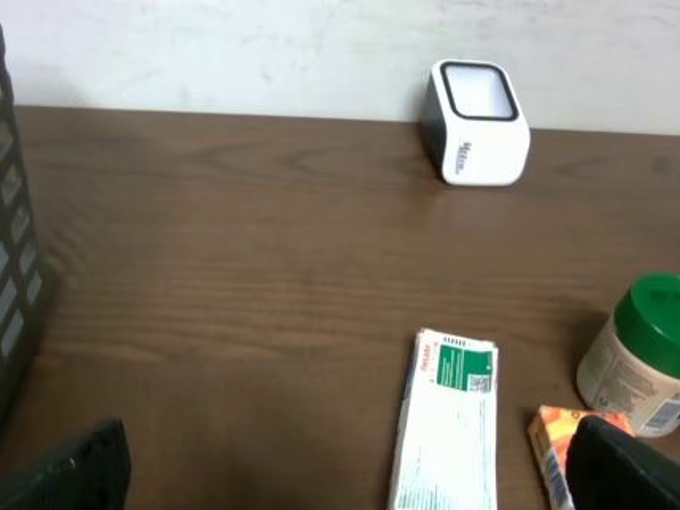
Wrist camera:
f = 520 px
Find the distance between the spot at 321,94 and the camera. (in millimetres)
About 604 millimetres

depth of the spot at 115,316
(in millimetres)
About 354 millimetres

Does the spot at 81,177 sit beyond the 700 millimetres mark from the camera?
Nope

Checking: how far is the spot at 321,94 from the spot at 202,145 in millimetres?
About 155 millimetres

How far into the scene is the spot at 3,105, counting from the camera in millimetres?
About 244 millimetres

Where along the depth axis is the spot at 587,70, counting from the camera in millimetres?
About 619 millimetres

